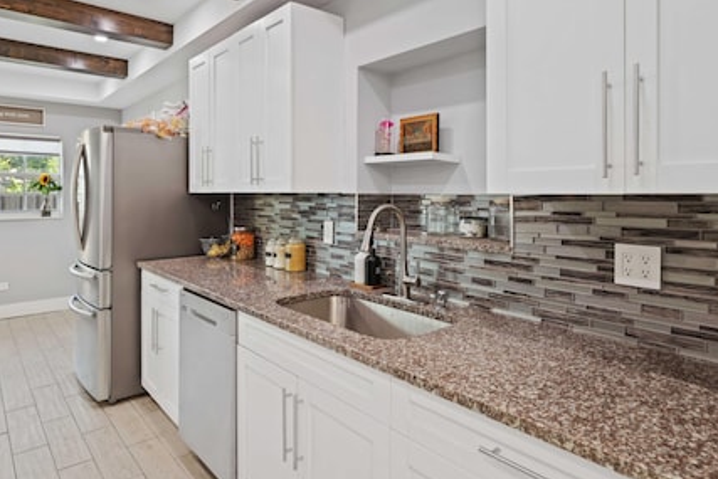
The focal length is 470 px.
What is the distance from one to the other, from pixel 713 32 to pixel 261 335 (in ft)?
5.59

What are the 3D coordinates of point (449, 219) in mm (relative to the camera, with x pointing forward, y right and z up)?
(2146, 412, 100)

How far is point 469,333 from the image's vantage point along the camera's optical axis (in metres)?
1.60

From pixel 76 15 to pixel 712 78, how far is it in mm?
3613

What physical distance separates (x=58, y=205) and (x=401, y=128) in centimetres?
497

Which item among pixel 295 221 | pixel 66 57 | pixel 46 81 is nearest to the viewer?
pixel 295 221

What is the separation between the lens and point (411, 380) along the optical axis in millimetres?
1271

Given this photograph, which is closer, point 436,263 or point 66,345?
point 436,263

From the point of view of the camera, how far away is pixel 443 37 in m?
1.94

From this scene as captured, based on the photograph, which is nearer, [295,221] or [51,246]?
[295,221]

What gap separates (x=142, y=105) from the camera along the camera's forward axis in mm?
5518

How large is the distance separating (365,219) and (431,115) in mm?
629

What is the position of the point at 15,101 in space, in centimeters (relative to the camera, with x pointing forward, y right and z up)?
(519, -386, 156)

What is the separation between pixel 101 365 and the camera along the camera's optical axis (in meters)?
3.11

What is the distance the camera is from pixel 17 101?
5.21m

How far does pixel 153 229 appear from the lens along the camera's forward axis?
3281mm

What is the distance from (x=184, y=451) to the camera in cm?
263

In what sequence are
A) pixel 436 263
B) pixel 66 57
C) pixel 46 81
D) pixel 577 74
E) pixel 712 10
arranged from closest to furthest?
pixel 712 10, pixel 577 74, pixel 436 263, pixel 66 57, pixel 46 81

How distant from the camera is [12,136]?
5.22m

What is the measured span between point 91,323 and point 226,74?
1.86 m

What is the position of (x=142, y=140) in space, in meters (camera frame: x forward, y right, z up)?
(3.18, -1.48, 0.69)

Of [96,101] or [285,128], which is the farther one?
[96,101]

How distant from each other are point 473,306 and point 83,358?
2823 mm
